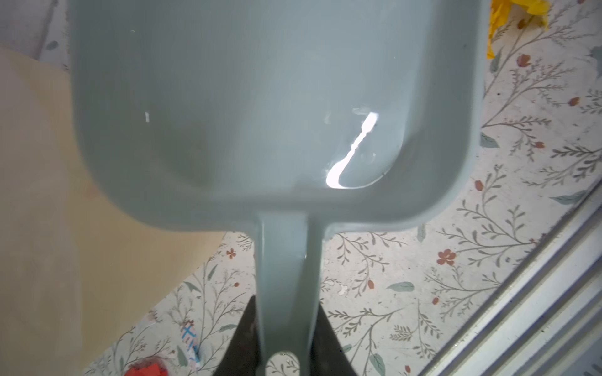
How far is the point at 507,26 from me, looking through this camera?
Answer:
Around 0.205 m.
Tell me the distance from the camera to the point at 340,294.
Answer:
Around 0.266 m.
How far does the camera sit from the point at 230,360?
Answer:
Around 0.065 m.
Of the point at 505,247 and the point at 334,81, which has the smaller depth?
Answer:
The point at 334,81.
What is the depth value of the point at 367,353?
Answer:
Around 0.265 m.
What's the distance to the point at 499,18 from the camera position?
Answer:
Around 0.197 m.
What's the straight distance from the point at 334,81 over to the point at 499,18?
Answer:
Around 0.247 m.
